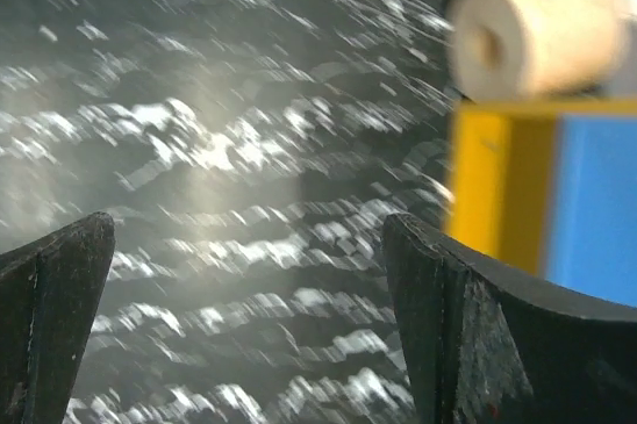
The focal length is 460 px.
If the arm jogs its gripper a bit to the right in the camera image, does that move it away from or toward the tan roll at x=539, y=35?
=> toward
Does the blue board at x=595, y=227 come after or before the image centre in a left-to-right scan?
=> after
